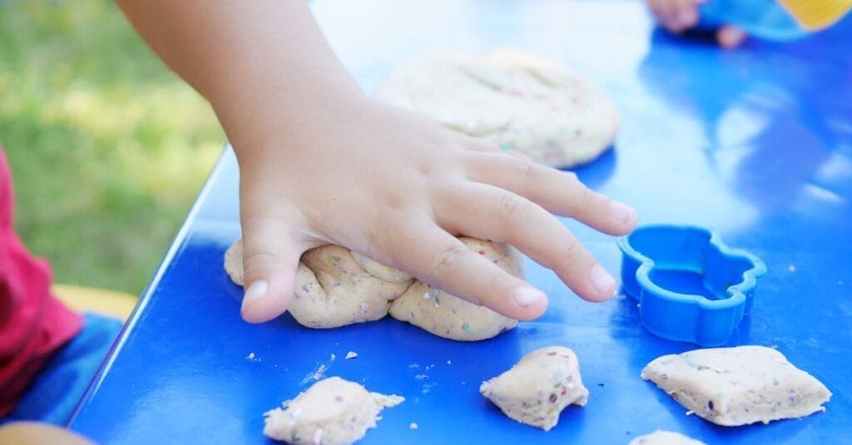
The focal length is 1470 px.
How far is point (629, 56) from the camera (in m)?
0.617
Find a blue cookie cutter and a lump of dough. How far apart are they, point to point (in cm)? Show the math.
Blue cookie cutter: at (687, 281), depth ≈ 45.1 cm
Lump of dough: at (378, 286), depth ≈ 42.3 cm
Gap in the image plane ≈ 9.4 cm
Depth gap = 45.1 − 42.3 = 2.8 cm
Distance = √(gap in the image plane² + depth gap²) = √(9.4² + 2.8²) = 9.8 cm
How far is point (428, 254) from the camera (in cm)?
41.1
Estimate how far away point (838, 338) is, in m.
0.417
